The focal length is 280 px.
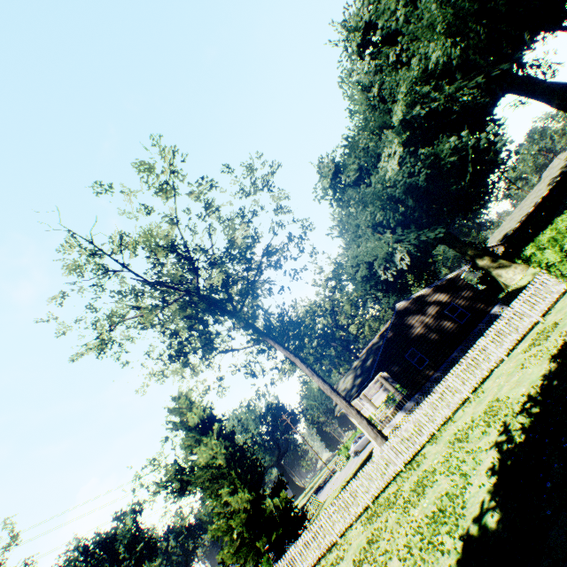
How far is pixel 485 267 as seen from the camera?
31.4 metres

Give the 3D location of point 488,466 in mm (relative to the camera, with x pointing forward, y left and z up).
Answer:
(7797, -5641, -5031)

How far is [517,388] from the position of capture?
33.1ft

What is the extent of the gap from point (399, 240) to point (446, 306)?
10922 mm

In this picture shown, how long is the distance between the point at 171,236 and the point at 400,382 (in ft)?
68.6

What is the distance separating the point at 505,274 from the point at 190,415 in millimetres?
34765

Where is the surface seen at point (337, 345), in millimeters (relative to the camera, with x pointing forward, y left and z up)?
(44594, -8570, -9825)

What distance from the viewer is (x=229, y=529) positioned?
2081cm

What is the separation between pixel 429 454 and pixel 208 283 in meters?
14.6

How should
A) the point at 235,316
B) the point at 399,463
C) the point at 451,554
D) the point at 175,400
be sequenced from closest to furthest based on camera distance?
the point at 451,554
the point at 399,463
the point at 235,316
the point at 175,400

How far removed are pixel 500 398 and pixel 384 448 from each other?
6.62m

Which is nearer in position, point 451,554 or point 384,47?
point 451,554

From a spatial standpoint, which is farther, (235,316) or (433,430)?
(235,316)

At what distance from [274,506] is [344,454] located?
28413 millimetres

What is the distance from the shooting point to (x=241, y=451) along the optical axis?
81.9 ft

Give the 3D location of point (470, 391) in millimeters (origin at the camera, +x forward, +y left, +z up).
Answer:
(14125, -9336, -5363)

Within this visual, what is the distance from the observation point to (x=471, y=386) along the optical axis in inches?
557

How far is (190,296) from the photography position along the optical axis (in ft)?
58.3

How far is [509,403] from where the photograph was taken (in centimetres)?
951

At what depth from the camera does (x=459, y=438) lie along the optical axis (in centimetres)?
1121

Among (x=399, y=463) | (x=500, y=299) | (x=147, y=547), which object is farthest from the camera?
(x=147, y=547)

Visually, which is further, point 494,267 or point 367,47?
point 367,47

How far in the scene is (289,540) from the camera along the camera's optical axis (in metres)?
21.4
